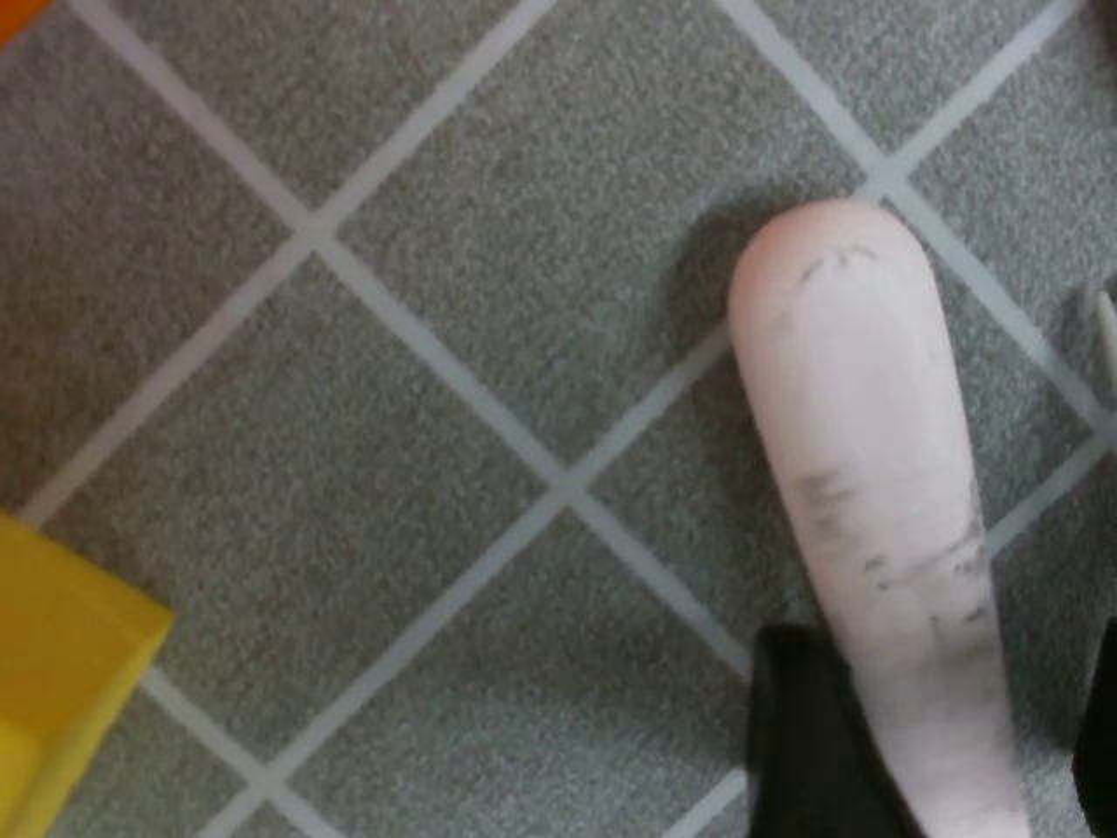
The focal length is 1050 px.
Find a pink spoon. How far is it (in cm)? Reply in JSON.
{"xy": [856, 439], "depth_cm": 10.7}
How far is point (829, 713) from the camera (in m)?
0.090
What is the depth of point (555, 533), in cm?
12.6
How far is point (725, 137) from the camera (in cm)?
12.0
